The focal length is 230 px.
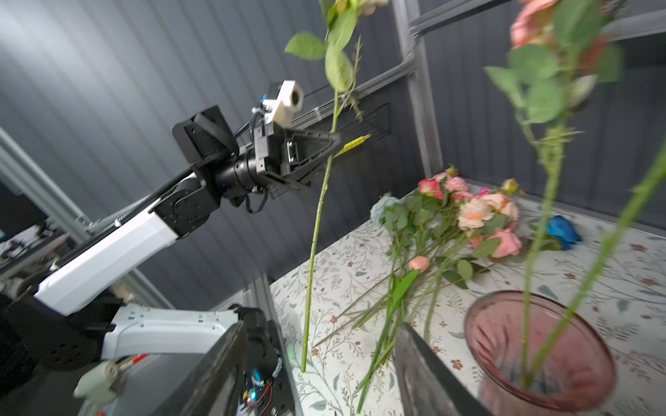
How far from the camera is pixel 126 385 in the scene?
644 mm

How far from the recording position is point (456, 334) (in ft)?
1.409

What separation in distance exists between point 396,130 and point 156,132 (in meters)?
0.715

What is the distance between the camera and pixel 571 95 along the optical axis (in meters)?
0.201

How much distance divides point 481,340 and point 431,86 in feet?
2.437

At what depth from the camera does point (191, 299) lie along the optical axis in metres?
0.737

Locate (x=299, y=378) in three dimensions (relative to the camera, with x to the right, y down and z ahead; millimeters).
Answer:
(-43, 337, 479)

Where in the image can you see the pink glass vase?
(577, 360)

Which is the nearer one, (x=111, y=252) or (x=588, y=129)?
(x=111, y=252)

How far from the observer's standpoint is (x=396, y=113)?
2.599 feet

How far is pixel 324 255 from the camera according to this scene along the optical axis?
2.479ft

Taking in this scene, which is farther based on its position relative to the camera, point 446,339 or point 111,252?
point 446,339

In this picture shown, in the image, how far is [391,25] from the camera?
2.303ft

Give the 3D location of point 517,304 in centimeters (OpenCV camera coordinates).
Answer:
(20.1, 9.8, 23.8)

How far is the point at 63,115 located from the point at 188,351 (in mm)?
542

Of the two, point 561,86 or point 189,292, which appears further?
point 189,292

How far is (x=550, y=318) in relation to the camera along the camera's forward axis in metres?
0.221

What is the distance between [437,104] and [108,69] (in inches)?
35.03
